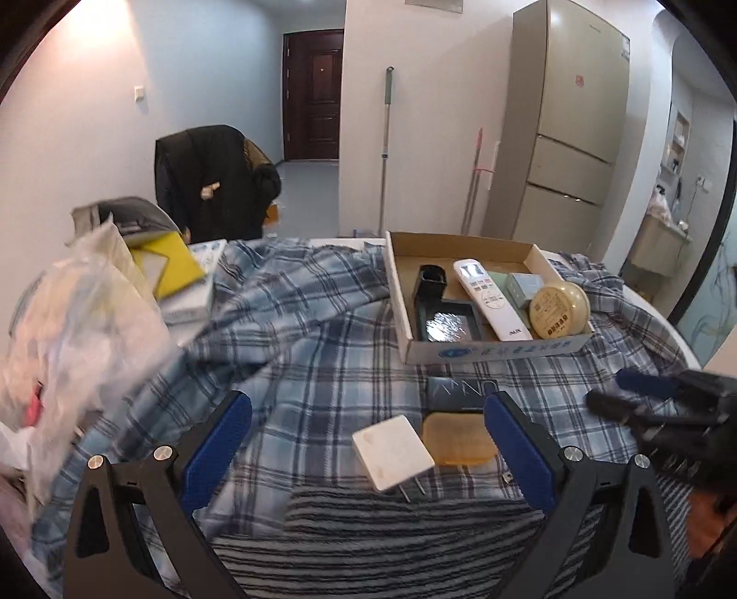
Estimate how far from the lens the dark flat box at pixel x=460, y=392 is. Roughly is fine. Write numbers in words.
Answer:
twenty-three centimetres
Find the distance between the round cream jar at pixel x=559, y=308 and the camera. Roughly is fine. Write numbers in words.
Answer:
twenty-six centimetres
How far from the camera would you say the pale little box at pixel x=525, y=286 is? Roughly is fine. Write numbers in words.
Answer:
thirty-two centimetres
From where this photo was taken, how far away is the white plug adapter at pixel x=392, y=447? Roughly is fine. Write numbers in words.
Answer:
nineteen centimetres
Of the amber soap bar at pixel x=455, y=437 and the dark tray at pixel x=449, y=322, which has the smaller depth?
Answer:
the amber soap bar
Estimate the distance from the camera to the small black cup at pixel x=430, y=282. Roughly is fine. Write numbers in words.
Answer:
twenty-nine centimetres
